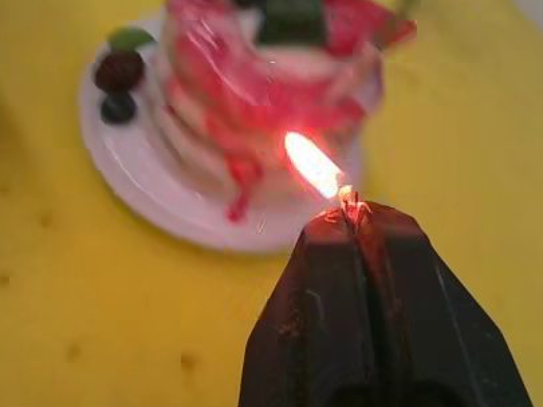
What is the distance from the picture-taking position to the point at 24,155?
0.649 ft

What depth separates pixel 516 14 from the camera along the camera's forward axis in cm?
37.2

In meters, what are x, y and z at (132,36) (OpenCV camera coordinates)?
(-0.058, -0.069, 0.216)

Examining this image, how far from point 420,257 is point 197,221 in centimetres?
13.1

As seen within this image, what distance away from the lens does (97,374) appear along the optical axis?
173 millimetres

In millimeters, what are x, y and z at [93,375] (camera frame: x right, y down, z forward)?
(-56, 54, 172)

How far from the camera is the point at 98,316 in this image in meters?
0.181

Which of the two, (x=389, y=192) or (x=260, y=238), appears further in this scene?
(x=389, y=192)

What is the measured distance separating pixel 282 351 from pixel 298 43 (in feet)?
0.389

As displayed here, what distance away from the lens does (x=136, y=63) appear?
0.206m

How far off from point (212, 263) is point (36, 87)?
0.328 ft

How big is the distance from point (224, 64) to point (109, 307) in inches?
3.57

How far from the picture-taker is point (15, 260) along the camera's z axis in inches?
7.09

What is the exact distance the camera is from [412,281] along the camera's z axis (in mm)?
70

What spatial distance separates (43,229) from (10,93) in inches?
2.36

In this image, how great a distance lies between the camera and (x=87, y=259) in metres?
0.188

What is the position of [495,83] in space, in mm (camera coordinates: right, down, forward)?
(144, -77, 320)

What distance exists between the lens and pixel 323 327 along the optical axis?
0.065 metres

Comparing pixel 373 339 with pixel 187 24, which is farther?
pixel 187 24

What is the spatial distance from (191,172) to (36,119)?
0.219ft

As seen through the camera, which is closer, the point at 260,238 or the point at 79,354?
the point at 79,354

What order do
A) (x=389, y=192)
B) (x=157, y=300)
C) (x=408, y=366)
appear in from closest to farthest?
(x=408, y=366)
(x=157, y=300)
(x=389, y=192)

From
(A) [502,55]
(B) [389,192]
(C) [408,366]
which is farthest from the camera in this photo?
(A) [502,55]
